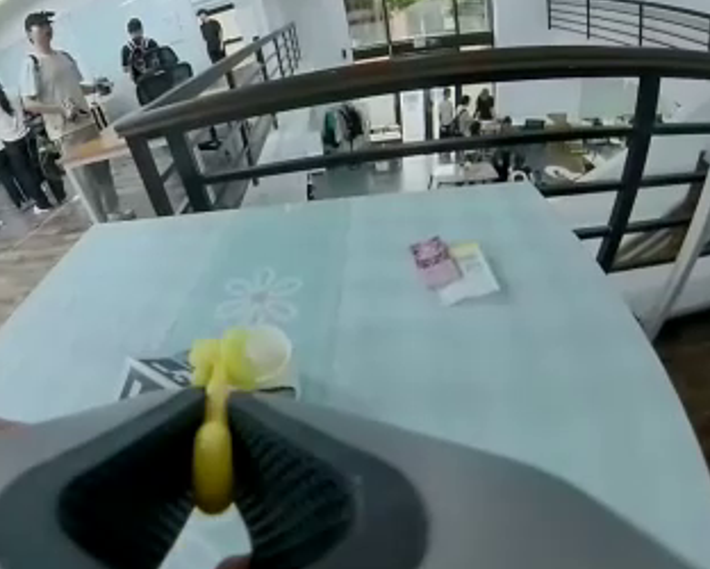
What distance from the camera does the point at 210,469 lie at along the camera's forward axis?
0.092m

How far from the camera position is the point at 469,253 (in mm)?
602

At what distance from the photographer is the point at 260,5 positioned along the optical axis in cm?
353.8

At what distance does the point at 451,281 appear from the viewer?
0.576 m

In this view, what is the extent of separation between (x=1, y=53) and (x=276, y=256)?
6.642 meters

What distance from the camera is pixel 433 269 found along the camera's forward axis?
0.594 m

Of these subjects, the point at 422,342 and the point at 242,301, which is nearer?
the point at 422,342

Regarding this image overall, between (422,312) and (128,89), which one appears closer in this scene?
(422,312)

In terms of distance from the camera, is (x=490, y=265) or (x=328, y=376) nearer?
(x=328, y=376)

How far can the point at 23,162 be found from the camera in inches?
100.67

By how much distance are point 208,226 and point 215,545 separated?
649mm

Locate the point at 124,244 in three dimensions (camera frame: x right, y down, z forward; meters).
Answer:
(-0.568, -0.088, 0.724)

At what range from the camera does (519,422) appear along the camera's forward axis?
422mm

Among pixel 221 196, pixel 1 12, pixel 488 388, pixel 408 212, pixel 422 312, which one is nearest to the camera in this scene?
pixel 488 388

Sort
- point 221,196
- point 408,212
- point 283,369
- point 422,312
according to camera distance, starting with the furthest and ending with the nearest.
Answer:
1. point 221,196
2. point 408,212
3. point 422,312
4. point 283,369

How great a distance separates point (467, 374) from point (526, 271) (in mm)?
226

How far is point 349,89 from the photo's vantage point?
30.13 inches

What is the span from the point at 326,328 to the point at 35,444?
1.594 feet

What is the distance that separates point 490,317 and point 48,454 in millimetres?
550

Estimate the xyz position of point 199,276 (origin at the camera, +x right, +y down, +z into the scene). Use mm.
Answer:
(-300, -10, 630)

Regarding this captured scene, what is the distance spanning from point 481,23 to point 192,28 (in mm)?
5441

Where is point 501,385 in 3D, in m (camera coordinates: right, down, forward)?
(0.189, 0.128, 0.458)

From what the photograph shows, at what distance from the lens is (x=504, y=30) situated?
5714mm
